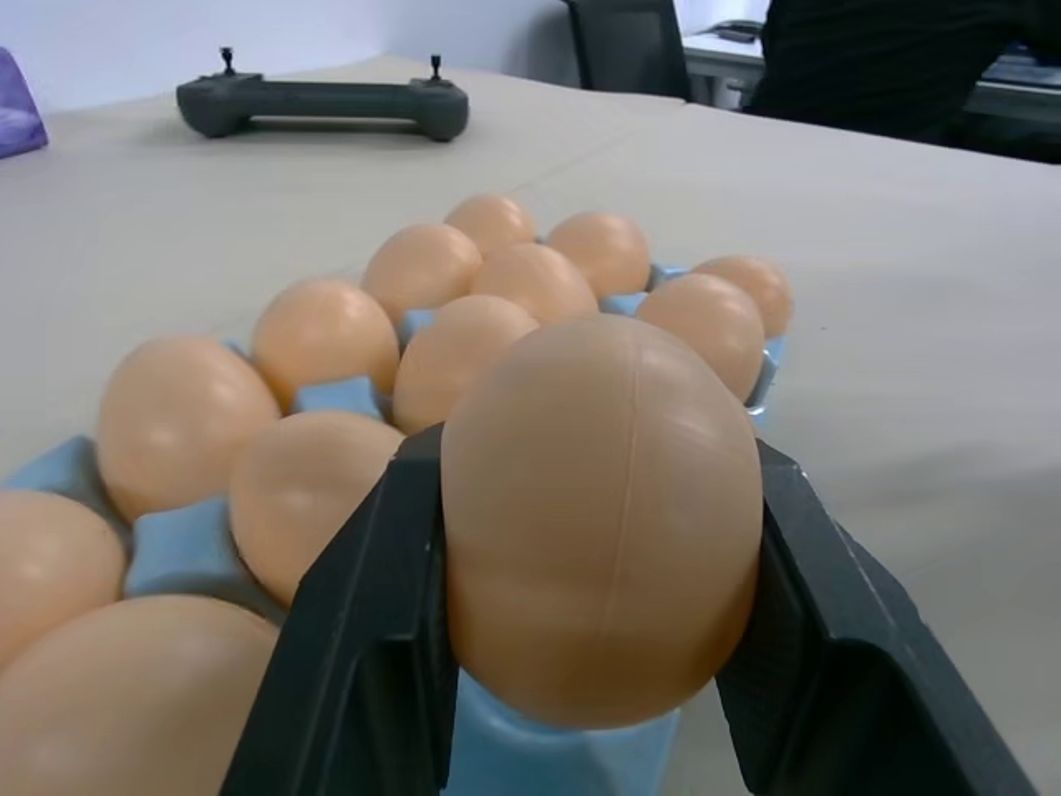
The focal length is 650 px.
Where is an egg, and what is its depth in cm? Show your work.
Location: (602, 481)
Edges: (446, 529), (762, 514)
Span in the image = sqrt((762 - 446)**2 + (529 - 514)**2) = 316 px
True span ~ 3.3 cm
Depth = focal length * true span / span in the image = 650 * 3.3 / 316 = 6.8 cm
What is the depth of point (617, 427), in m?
0.065
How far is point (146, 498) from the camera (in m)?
0.141
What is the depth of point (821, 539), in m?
0.066
